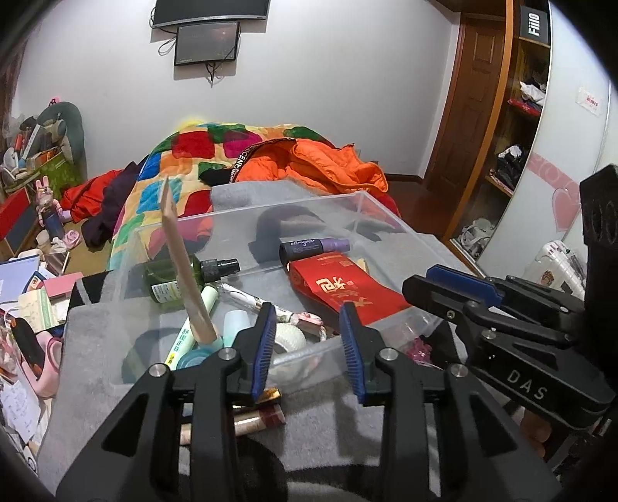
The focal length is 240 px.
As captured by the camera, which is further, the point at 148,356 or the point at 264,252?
the point at 264,252

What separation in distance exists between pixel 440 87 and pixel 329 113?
123.5 centimetres

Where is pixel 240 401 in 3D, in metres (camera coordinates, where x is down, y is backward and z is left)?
(0.051, -0.065, 0.023)

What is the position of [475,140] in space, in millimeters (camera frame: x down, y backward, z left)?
(-926, -1494, -1409)

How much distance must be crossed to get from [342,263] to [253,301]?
0.090 m

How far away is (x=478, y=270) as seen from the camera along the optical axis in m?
1.182

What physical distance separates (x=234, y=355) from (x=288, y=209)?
182 mm

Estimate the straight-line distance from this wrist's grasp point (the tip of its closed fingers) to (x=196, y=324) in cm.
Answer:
8.2

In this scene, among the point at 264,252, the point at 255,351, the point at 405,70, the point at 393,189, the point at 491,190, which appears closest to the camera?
the point at 255,351

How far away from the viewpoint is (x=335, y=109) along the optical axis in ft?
5.232

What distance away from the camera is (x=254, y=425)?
0.399 ft

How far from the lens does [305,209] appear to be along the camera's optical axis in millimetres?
247

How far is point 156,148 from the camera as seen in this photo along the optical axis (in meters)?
0.650

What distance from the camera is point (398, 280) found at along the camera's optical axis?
0.783 ft

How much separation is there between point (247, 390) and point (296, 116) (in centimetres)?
180.7

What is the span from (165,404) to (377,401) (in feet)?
0.221

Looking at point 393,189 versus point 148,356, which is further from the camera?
point 393,189

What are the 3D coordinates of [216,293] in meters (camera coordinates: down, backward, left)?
(0.042, -0.211, 0.088)

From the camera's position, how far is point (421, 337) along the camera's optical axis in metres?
0.205

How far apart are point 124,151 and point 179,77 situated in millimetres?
647

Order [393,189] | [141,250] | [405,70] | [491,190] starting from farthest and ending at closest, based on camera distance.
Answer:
[393,189], [405,70], [491,190], [141,250]

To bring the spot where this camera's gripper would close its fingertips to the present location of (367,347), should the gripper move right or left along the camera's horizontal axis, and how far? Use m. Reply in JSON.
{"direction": "right", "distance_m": 0.022}

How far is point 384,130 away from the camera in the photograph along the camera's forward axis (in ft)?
6.055

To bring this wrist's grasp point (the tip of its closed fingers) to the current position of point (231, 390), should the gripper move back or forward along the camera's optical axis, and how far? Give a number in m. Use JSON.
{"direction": "back", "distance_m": 0.067}

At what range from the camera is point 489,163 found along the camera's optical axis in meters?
1.031

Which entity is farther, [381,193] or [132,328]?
[381,193]

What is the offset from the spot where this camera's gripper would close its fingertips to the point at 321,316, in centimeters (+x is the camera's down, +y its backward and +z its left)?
(2.9, -8.6, -1.2)
